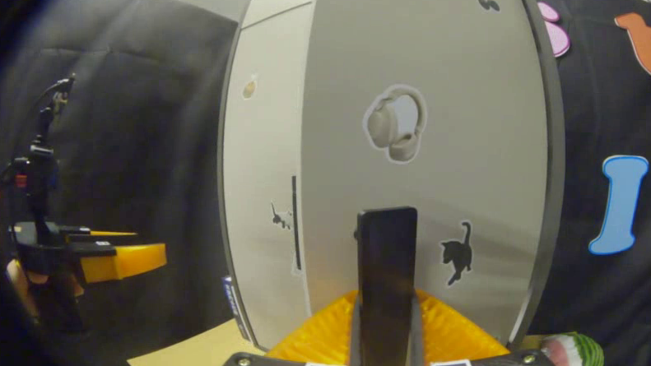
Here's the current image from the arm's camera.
From where the camera sits, does the spot at (x=166, y=149) lie nearer than the spot at (x=568, y=144)?

No

For the log: distance between the spot at (x=568, y=144) and the spot at (x=193, y=127)? Give it in mm. Leave out the unit.

902

depth from camera for the spot at (x=193, y=127)
Give it in mm. Leave out the unit.

669

Is the spot at (x=206, y=20) less than 300 mm from the camera?

No

How far would I have to move to get from the spot at (x=216, y=49) to the spot at (x=206, y=20) in a straight line? Give it in mm. Leave out the unit.

156

Work out how far the spot at (x=185, y=319) is from the camera's viewpoint. Give it in mm. Leave out the unit.

624

